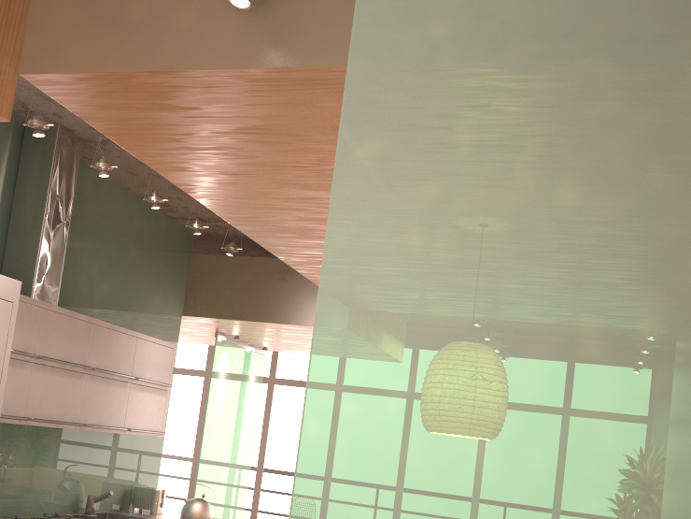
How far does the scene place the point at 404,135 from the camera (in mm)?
1360

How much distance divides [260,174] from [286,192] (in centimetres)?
24

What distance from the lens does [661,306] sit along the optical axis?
3.88ft

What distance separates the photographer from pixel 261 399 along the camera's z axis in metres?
11.7

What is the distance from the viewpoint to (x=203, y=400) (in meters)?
11.9

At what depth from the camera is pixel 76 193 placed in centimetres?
586

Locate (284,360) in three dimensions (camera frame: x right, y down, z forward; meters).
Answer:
(-0.88, 1.44, 11.70)

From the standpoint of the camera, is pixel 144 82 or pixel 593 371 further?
pixel 144 82

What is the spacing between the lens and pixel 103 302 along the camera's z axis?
620cm

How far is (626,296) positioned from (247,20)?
191cm

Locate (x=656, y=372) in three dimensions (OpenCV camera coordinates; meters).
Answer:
(0.44, 0.16, 1.16)

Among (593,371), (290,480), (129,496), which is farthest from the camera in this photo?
(290,480)

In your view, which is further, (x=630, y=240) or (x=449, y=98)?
(x=449, y=98)

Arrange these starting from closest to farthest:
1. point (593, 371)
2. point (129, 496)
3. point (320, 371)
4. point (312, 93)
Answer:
point (593, 371) → point (320, 371) → point (312, 93) → point (129, 496)

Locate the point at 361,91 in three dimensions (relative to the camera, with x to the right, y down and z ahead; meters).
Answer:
(0.03, -0.27, 1.40)

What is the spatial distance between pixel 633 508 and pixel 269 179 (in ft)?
9.40

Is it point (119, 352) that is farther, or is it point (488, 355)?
point (119, 352)

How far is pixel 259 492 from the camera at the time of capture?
445 inches

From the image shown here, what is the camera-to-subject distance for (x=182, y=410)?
11957 millimetres

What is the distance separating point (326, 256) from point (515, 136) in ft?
1.14

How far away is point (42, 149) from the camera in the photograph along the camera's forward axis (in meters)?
5.22

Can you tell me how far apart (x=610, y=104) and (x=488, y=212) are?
0.23 meters

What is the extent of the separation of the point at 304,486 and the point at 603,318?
0.52m
